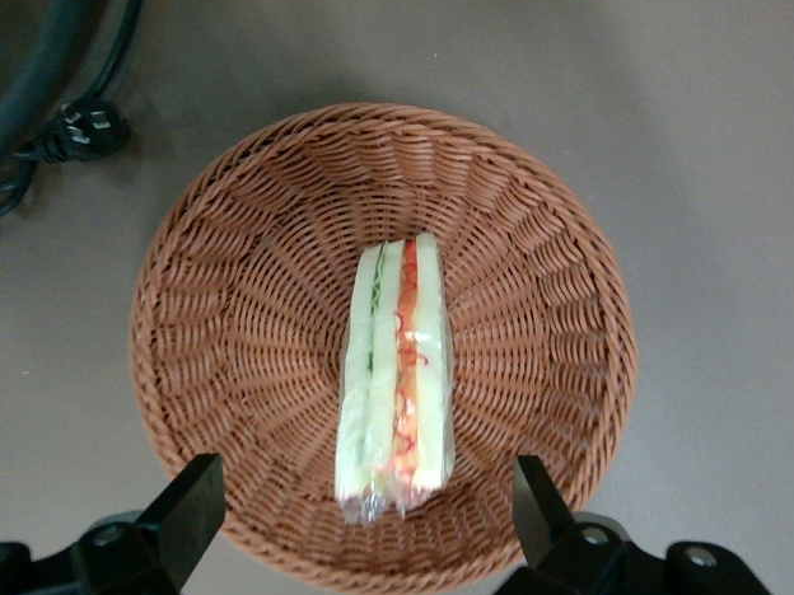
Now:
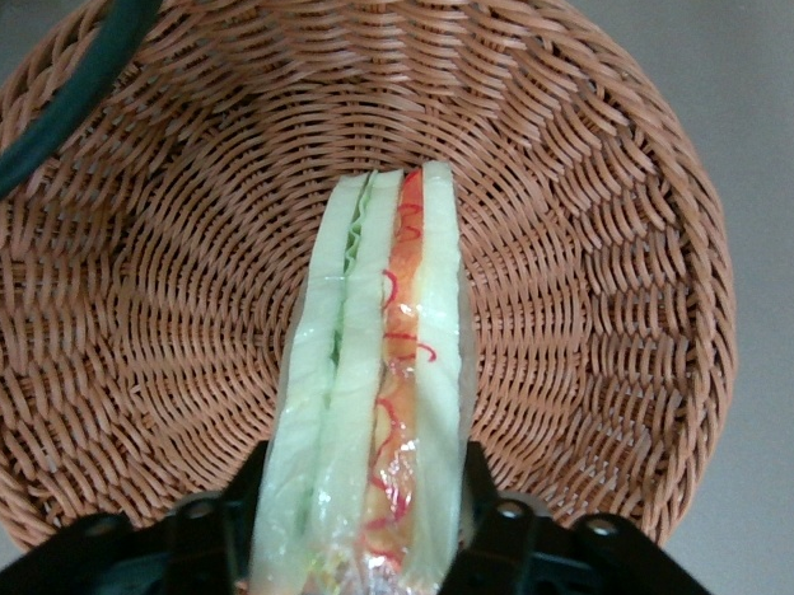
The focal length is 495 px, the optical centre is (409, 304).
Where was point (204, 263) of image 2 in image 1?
[281, 312]
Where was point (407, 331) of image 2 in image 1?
[411, 348]
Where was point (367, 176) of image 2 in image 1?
[381, 246]
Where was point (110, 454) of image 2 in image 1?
[233, 444]
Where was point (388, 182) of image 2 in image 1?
[395, 250]
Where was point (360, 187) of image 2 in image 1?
[377, 255]
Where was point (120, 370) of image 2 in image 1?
[232, 388]
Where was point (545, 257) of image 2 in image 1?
[509, 284]
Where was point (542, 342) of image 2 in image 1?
[514, 343]
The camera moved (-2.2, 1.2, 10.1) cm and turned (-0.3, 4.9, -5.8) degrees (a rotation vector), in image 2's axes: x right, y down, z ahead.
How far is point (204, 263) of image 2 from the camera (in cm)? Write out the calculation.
Match in image 1: (281, 312)
Lens distortion: small
Corrected for the turn = (281, 312) rotated by (0.3, -4.9, 5.8) degrees = (235, 294)
Shift in x = 235 - 204 = 31 px
Pixels from centre = 235 - 409 = -174 px
Depth = (focal length * move right - pixels from centre * move ahead) / shift = (495 * (-2.2) - (-174) * 10.1) / 31 = (-1089 - (-1757.4)) / 31 = 668.4 / 31 = 21.6 cm
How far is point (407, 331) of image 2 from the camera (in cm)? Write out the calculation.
Match in image 1: (411, 348)
Lens distortion: small
Corrected for the turn = (411, 348) rotated by (0.3, -4.9, 5.8) degrees = (364, 343)
Shift in x = 364 - 407 = -43 px
Pixels from centre = 364 - 409 = -45 px
Depth = (focal length * move right - pixels from centre * move ahead) / shift = (495 * (-2.2) - (-45) * 10.1) / (-43) = (-1089 - (-454.5)) / (-43) = -634.5 / (-43) = 14.8 cm
